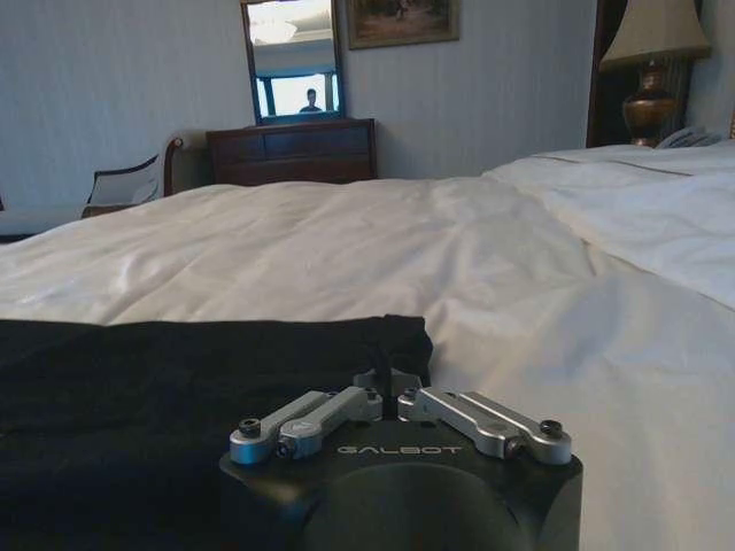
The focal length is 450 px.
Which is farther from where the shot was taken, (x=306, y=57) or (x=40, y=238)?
(x=306, y=57)

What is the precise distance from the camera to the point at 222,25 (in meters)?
3.325

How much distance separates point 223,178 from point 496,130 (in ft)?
6.764

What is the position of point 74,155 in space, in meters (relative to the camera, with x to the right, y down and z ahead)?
(-2.397, -1.028, 3.702)

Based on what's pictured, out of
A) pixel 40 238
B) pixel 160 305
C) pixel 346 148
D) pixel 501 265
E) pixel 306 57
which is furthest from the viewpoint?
pixel 306 57

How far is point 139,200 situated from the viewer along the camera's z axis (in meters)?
3.103

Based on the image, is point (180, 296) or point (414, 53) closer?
point (180, 296)

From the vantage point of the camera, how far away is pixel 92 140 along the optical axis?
3.652m

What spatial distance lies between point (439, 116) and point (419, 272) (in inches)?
123.24

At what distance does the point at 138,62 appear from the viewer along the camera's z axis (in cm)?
344.9

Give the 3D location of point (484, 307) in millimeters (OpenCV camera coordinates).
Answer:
(122, 28, 451)

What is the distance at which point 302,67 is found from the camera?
3353 mm

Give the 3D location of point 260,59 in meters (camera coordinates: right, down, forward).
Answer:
(-0.768, -1.651, 3.350)

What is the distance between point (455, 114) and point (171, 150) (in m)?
2.045

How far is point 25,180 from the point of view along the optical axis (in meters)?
3.793

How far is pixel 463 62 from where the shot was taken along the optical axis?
328.4 cm

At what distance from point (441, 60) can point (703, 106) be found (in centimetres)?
177.8

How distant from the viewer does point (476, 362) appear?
35.7 cm

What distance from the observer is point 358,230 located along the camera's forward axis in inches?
31.12

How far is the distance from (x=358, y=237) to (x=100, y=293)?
1.238 ft

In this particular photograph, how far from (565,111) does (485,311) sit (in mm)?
3460

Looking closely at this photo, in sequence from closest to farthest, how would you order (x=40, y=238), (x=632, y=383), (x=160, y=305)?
(x=632, y=383)
(x=160, y=305)
(x=40, y=238)

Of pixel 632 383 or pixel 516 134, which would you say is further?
pixel 516 134
